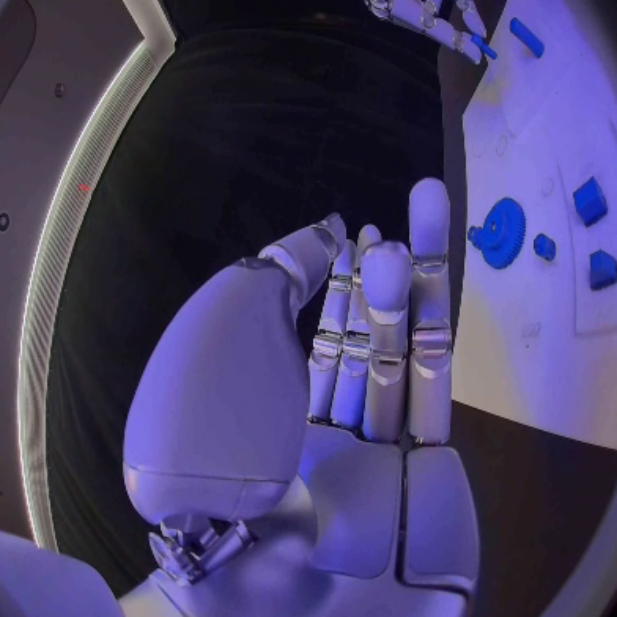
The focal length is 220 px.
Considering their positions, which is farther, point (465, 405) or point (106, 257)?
point (106, 257)

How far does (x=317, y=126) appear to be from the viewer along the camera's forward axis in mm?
700

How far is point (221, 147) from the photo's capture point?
2.427ft

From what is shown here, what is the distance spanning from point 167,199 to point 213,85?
534mm

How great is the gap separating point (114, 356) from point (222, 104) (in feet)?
3.445

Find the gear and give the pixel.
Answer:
(502, 233)

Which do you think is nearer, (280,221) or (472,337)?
(472,337)

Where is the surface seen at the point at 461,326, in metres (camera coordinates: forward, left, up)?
(0.241, -0.200, -0.020)

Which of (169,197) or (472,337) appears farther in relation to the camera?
(169,197)

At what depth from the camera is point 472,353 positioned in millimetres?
209

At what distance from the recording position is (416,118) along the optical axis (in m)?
0.658

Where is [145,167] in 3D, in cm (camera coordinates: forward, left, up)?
(77.5, 79.7, 56.0)

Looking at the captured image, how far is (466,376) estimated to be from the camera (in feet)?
0.686

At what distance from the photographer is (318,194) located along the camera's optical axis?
68.7cm

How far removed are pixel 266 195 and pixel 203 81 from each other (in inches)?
29.32

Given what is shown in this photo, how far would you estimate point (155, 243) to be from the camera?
733 mm

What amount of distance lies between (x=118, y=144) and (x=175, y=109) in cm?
45.4

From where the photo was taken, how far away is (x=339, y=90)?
27.28 inches
